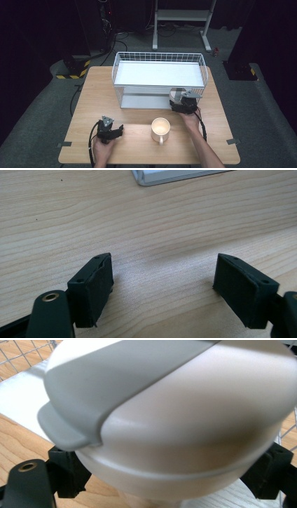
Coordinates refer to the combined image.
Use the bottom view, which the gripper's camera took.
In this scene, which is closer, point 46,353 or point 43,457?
point 43,457

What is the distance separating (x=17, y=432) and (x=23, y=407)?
0.035 metres

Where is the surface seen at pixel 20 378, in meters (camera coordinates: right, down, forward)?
(-0.211, -0.075, 0.250)

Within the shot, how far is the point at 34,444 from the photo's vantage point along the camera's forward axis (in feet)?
0.605

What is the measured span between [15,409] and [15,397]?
29 millimetres

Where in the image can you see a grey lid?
[168, 410]

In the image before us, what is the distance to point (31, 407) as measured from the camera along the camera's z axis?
0.205 m

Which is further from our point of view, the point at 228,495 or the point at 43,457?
the point at 43,457

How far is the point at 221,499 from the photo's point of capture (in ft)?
0.414

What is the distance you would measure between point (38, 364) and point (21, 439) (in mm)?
162

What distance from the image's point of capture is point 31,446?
0.599 ft

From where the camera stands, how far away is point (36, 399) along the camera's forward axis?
215 mm

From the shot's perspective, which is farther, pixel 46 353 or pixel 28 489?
pixel 46 353

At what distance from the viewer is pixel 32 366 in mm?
274

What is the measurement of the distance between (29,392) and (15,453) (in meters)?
0.098

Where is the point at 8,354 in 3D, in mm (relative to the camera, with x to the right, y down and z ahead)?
(-311, -154, 337)

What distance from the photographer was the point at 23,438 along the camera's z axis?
19.1 cm

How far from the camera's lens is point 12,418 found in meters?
0.193
